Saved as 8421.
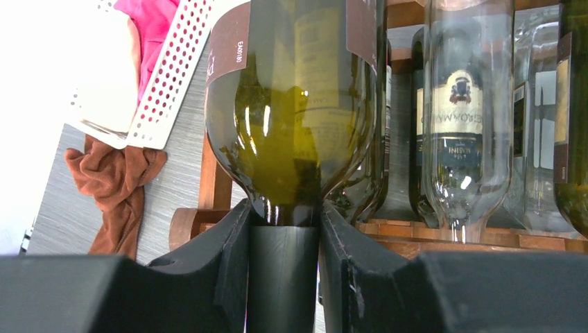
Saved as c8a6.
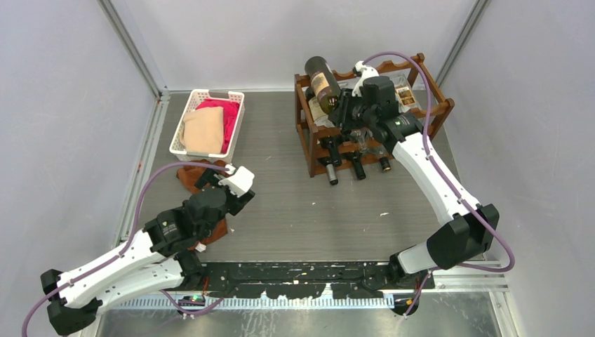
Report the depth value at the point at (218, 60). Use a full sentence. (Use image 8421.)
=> The point at (218, 60) is at a depth of 12.0 cm.
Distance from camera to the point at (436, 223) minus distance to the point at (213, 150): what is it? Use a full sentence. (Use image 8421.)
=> The front-to-back separation from the point at (213, 150) back to the point at (436, 223) is 10.7 cm.
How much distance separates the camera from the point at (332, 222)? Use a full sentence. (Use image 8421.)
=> The estimated depth of the point at (332, 222) from the camera is 11.0 cm.
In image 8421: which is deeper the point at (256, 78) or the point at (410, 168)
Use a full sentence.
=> Between the point at (256, 78) and the point at (410, 168), the object deeper in the scene is the point at (410, 168).
